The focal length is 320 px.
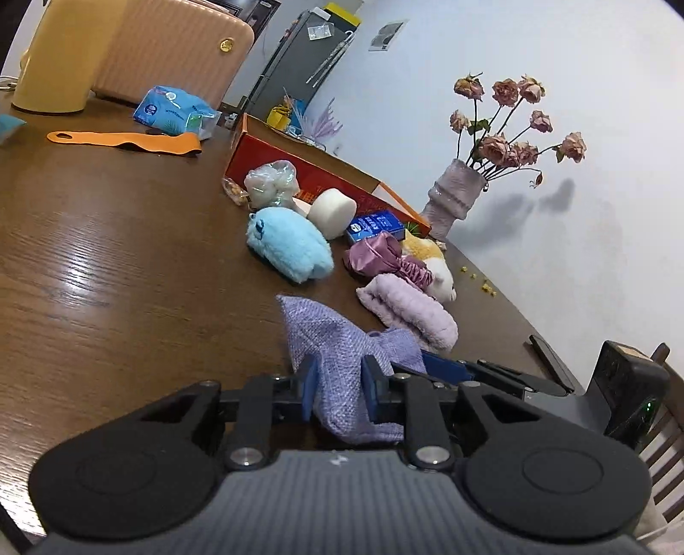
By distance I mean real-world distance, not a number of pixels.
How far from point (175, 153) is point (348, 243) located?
27.2cm

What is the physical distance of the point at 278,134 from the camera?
21.84 inches

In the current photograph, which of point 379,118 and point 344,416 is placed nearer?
point 344,416

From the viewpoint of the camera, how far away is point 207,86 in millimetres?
484

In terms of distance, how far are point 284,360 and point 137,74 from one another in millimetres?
599

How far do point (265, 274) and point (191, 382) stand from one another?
13.4 cm

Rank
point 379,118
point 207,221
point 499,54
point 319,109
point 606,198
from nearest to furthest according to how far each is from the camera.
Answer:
point 207,221 < point 606,198 < point 499,54 < point 379,118 < point 319,109

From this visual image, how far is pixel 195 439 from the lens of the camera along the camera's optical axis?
65 millimetres

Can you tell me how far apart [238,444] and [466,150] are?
1.34 metres

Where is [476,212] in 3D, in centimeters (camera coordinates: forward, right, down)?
(105.1, 48.5, -26.3)

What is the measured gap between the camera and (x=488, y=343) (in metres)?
0.45

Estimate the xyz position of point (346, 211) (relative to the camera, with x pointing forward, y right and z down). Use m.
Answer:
(0.392, 0.007, -0.093)

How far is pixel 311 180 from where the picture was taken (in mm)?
403

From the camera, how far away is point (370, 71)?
2001mm

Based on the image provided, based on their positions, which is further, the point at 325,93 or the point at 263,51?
the point at 263,51

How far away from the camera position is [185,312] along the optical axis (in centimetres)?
17.8

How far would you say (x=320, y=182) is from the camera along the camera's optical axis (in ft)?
1.34
